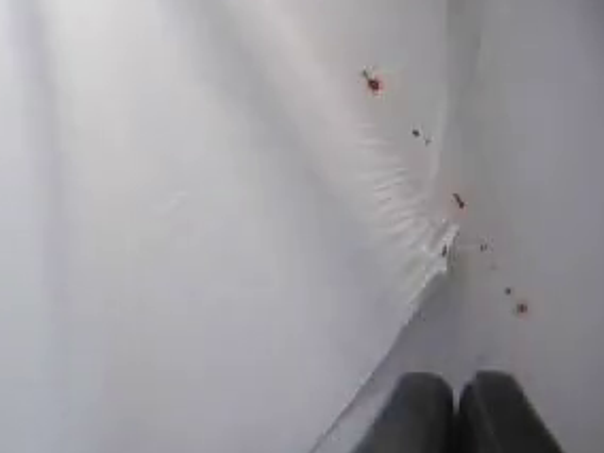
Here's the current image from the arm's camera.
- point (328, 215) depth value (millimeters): 948
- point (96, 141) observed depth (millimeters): 953
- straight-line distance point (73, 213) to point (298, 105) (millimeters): 219
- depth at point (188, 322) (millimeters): 966
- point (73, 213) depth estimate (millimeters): 959
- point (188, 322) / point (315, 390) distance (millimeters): 130
